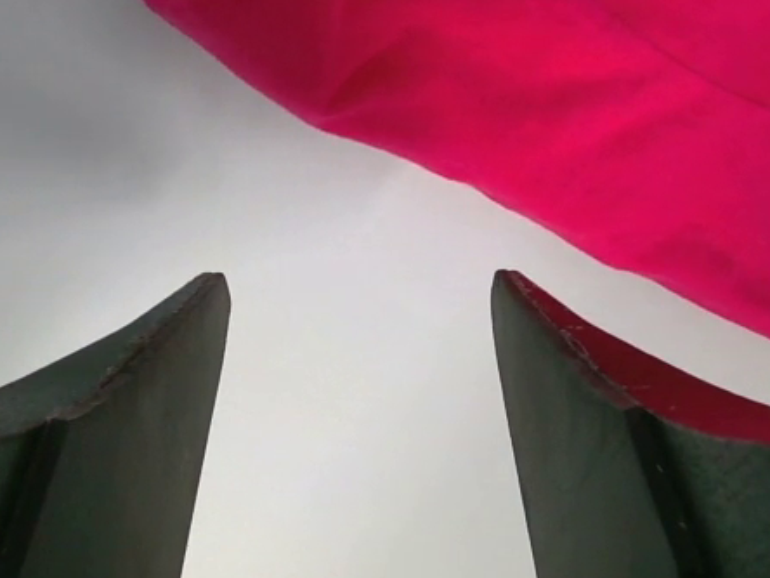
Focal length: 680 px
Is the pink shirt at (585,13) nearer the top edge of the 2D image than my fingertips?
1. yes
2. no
1
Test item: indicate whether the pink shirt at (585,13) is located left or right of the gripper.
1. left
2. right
2
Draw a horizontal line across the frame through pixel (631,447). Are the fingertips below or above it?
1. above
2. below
1
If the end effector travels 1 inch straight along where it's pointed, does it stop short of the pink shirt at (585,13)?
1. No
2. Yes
2
